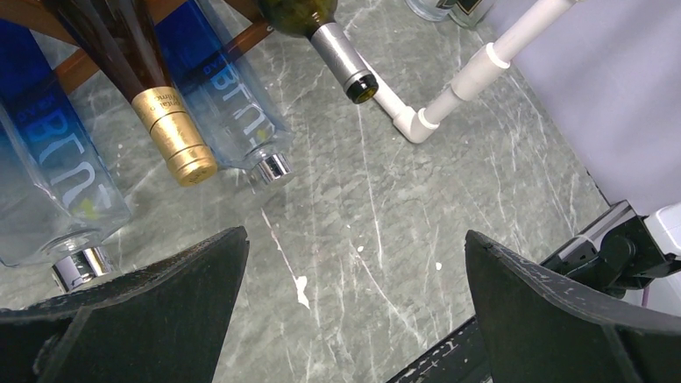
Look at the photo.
> Suppose the picture is rotated 180 degrees. Which side of the gripper would the blue bottle at 63,206 then be on, left or right?
right
> Hand placement for shoving the silver cap at 83,265 away from the gripper: left or right side of it, from the camera's view?
right
> Someone sharing the camera's viewpoint is told to glance toward the gold cap at 159,107. With 12 o'clock straight ahead, should they glance nearer 9 o'clock or 3 o'clock?
9 o'clock
